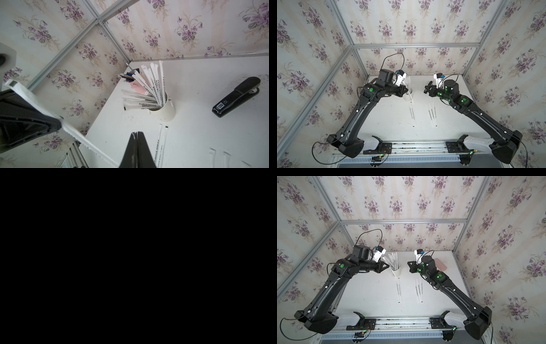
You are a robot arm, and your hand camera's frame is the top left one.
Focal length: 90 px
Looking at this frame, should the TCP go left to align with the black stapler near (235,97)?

No

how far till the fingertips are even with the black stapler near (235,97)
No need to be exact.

Along the tool axis, the black stapler near (235,97) sits beyond the tool tip by 0.19 meters.

